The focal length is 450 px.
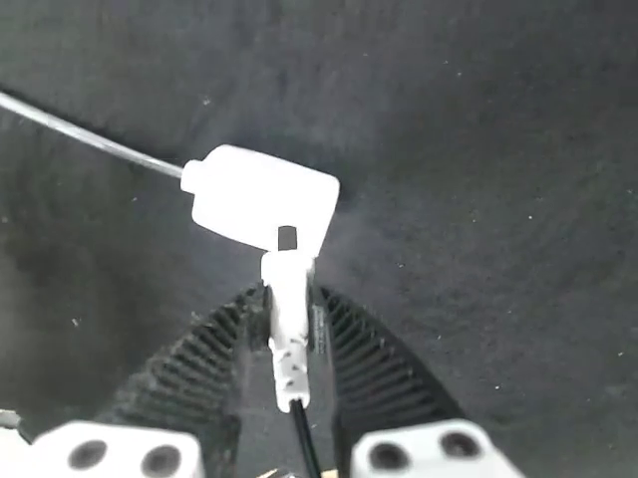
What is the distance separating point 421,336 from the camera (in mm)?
212

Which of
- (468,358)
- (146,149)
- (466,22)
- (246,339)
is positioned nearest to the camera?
(246,339)

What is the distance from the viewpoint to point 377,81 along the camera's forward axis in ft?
0.514

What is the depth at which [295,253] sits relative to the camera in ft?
0.399

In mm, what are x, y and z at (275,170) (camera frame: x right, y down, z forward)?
(-13, -22, 158)

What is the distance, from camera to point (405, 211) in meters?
0.181

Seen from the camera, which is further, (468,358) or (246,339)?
(468,358)

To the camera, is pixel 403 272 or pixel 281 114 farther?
pixel 403 272

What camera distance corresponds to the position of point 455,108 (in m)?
0.160

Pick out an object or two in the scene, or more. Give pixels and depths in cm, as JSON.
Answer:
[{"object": "plug", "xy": [286, 344], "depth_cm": 12.0}, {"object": "white socket", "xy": [254, 199], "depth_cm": 15.7}]

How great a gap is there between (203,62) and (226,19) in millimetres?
16

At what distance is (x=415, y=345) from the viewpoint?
0.705ft

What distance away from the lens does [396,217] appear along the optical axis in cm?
18.2

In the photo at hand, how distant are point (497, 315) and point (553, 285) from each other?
26mm

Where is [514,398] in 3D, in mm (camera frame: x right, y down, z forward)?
(101, 83, 228)

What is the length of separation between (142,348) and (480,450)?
19.1 cm

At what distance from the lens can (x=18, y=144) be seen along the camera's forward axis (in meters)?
0.174

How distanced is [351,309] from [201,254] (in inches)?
3.87
